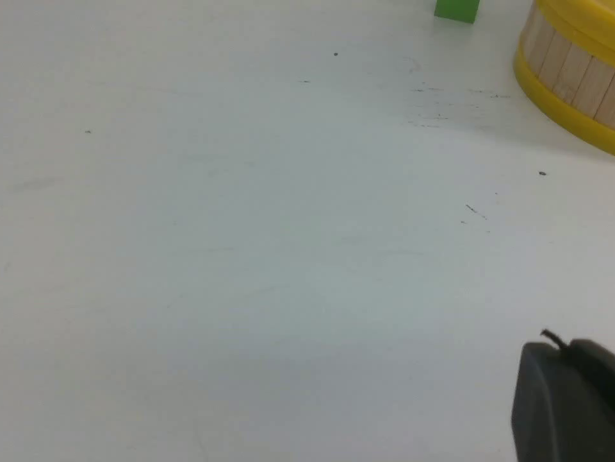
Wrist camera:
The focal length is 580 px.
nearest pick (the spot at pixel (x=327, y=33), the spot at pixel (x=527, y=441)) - the spot at pixel (x=527, y=441)
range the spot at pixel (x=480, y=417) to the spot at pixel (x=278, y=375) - 7.8 centimetres
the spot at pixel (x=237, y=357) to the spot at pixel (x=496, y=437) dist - 10.3 centimetres
